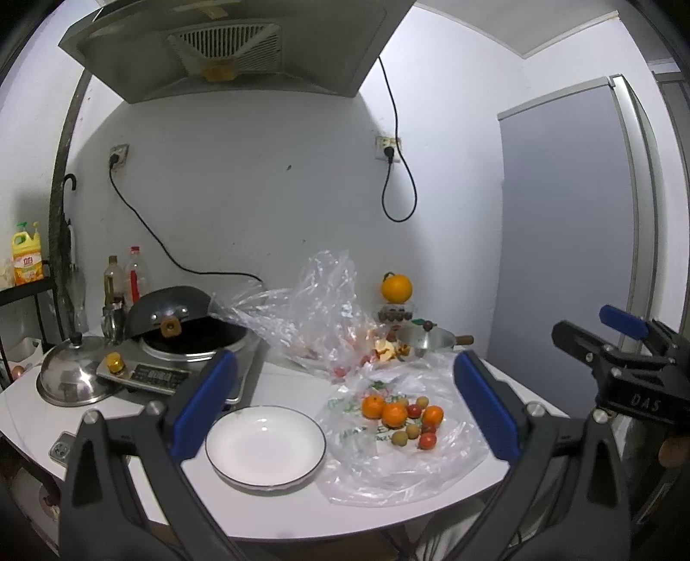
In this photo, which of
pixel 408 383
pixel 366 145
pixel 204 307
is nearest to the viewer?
pixel 408 383

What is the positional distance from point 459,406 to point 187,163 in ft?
3.331

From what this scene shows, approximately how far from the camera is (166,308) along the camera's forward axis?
0.509m

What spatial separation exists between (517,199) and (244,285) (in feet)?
2.838

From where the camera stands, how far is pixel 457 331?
1.011m

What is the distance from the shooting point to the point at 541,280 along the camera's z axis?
60.9cm

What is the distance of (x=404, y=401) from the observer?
0.456 metres

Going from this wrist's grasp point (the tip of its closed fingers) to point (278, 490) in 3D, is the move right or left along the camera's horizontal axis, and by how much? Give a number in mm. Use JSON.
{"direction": "left", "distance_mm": 84}

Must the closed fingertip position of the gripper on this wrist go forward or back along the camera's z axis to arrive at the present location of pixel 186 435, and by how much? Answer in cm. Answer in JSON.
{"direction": "back", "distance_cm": 6.7}

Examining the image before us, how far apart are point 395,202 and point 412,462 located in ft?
2.566

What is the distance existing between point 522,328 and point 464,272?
1.168ft

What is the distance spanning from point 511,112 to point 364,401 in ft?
3.120

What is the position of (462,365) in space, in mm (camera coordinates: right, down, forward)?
(52, 38, 104)

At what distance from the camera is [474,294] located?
1.002 meters

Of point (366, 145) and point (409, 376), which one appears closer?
point (409, 376)

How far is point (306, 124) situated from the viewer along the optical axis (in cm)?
77.4

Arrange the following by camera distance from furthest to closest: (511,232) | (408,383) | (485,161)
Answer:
(485,161) → (511,232) → (408,383)

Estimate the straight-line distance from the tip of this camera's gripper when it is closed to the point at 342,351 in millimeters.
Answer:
459

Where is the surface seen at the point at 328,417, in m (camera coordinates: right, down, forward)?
(-0.026, 0.244, 0.418)

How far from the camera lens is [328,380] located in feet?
1.846

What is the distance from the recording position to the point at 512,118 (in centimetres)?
62.3

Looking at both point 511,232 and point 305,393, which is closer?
point 305,393

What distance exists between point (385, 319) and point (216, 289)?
551mm

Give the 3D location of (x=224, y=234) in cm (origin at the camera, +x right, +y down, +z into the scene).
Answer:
(-37.9, -14.1, 77.5)

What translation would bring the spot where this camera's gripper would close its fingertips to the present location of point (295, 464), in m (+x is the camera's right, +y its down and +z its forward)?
(-0.068, 0.229, 0.173)

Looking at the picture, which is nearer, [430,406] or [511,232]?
[430,406]

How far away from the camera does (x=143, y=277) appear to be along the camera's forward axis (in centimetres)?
67.3
